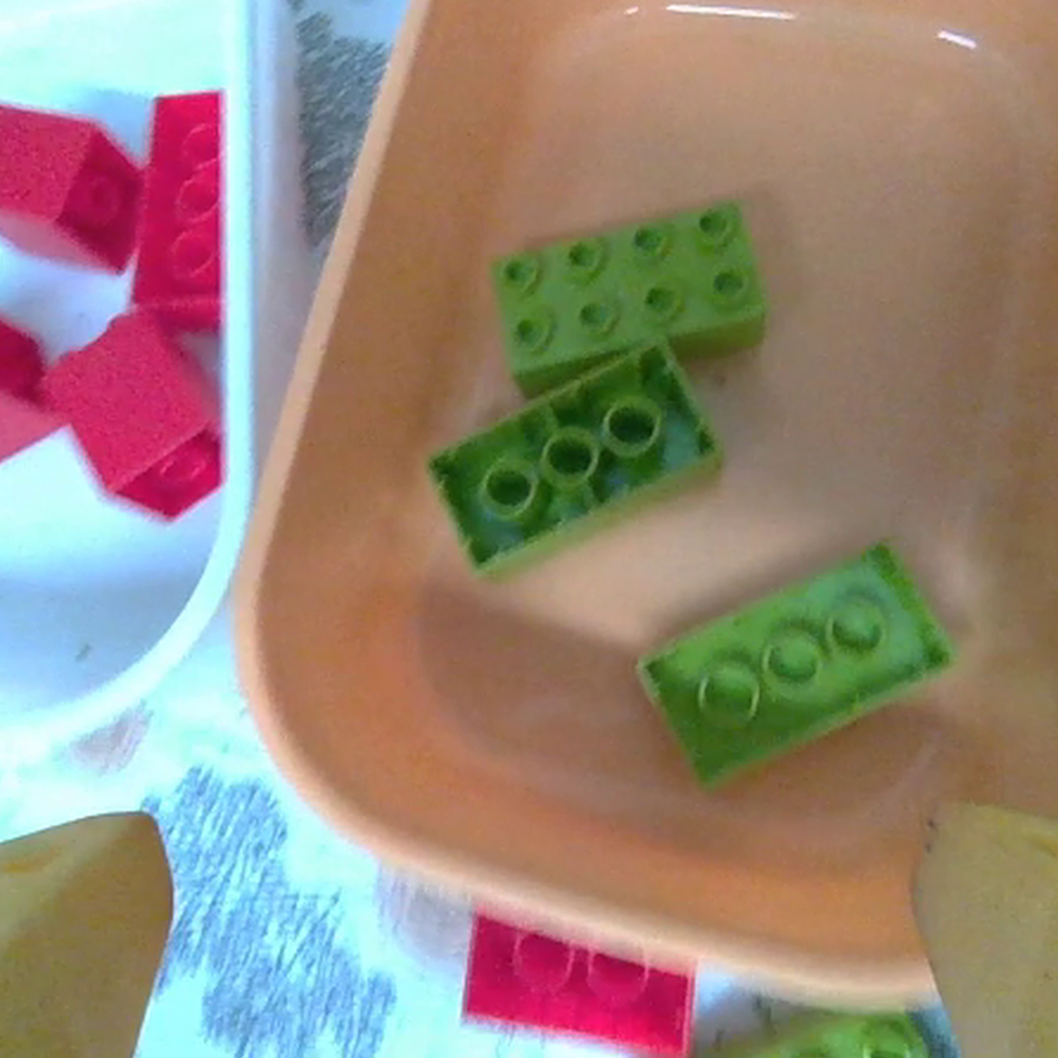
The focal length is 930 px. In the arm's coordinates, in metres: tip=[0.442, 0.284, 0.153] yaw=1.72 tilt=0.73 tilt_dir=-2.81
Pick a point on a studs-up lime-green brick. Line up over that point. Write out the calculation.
Studs-up lime-green brick: at (874, 1037)
Spot straight below the gripper: (624, 803)
Gap right in the picture ≈ 0.048 m
Gap up in the picture ≈ -0.045 m
Picture right, in the arm's axes = (cos(yaw), sin(yaw)) = (cos(1.72), sin(1.72)) = (-0.149, 0.989)
Picture up, in the arm's axes = (-sin(yaw), cos(yaw)) = (-0.989, -0.149)
Move = gap right × picture right + gap up × picture up = 0.048 × (-0.149, 0.989) + (-0.045) × (-0.989, -0.149) = (0.037, 0.054) m
New position = tip + move = (0.442, 0.284) + (0.037, 0.054) = (0.479, 0.338) m
Length of the move = √(0.037² + 0.054²) = 0.065 m
Lined up before moving (within 0.02 m)? 0.065 ≥ 0.02, so no
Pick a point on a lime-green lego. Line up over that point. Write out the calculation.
Lime-green lego: at (786, 670)
Spot straight below the gripper: (624, 803)
Gap right in the picture ≈ 0.038 m
Gap up in the picture ≈ 0.029 m
Picture right, in the arm's axes = (cos(yaw), sin(yaw)) = (cos(1.72), sin(1.72)) = (-0.149, 0.989)
Picture up, in the arm's axes = (-sin(yaw), cos(yaw)) = (-0.989, -0.149)
Move = gap right × picture right + gap up × picture up = 0.038 × (-0.149, 0.989) + 0.029 × (-0.989, -0.149) = (-0.034, 0.033) m
New position = tip + move = (0.442, 0.284) + (-0.034, 0.033) = (0.408, 0.317) m
Length of the move = √((-0.034)² + 0.033²) = 0.047 m
Lined up before moving (within 0.02 m)? 0.047 ≥ 0.02, so no
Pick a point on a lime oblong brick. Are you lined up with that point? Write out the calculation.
Lime oblong brick: at (622, 437)
Spot straight below the gripper: (624, 803)
Gap right in the picture ≈ 0.003 m
Gap up in the picture ≈ 0.083 m
Picture right, in the arm's axes = (cos(yaw), sin(yaw)) = (cos(1.72), sin(1.72)) = (-0.149, 0.989)
Picture up, in the arm's axes = (-sin(yaw), cos(yaw)) = (-0.989, -0.149)
Move = gap right × picture right + gap up × picture up = 0.003 × (-0.149, 0.989) + 0.083 × (-0.989, -0.149) = (-0.083, -0.009) m
New position = tip + move = (0.442, 0.284) + (-0.083, -0.009) = (0.359, 0.275) m
Length of the move = √((-0.083)² + (-0.009)²) = 0.083 m
Lined up (within 0.02 m)? 0.083 ≥ 0.02, so no
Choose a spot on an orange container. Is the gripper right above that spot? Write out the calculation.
Orange container: at (964, 129)
Spot straight below the gripper: (624, 803)
Gap right in the picture ≈ 0.096 m
Gap up in the picture ≈ 0.167 m
Picture right, in the arm's axes = (cos(yaw), sin(yaw)) = (cos(1.72), sin(1.72)) = (-0.149, 0.989)
Picture up, in the arm's axes = (-sin(yaw), cos(yaw)) = (-0.989, -0.149)
Move = gap right × picture right + gap up × picture up = 0.096 × (-0.149, 0.989) + 0.167 × (-0.989, -0.149) = (-0.179, 0.070) m
New position = tip + move = (0.442, 0.284) + (-0.179, 0.070) = (0.263, 0.354) m
Length of the move = √((-0.179)² + 0.070²) = 0.192 m
Lined up (within 0.02 m)? 0.192 ≥ 0.02, so no
